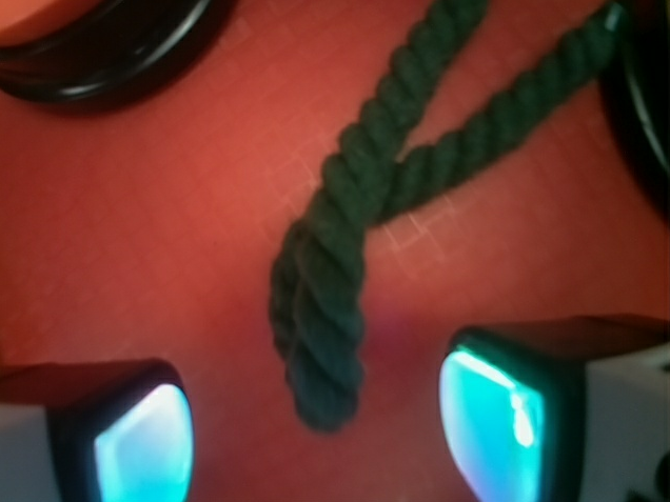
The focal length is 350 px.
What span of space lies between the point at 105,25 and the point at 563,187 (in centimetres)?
11.2

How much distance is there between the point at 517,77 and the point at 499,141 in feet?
0.059

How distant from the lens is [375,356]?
0.286ft

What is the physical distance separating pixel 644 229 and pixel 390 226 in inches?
2.60

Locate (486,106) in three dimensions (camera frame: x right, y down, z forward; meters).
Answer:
(0.035, -0.033, 0.080)

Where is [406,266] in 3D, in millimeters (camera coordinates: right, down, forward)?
(18, 4, 87)

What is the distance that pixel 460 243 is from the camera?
0.086m

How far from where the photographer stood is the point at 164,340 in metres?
0.088

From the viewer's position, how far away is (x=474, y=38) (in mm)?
86

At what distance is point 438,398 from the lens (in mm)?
87

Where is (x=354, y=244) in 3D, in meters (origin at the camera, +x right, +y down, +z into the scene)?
(0.003, -0.001, 0.062)

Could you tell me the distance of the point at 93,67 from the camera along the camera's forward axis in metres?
0.075

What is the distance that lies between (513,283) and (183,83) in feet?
0.323

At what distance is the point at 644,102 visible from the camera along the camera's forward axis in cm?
7.7

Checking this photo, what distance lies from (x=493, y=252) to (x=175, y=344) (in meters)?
0.085

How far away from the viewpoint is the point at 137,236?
8.8 cm

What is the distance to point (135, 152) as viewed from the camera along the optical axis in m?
0.088

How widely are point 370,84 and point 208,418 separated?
0.315 ft

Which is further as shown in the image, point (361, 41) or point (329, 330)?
point (361, 41)

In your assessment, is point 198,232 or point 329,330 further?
point 198,232

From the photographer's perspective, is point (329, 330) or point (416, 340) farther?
point (416, 340)
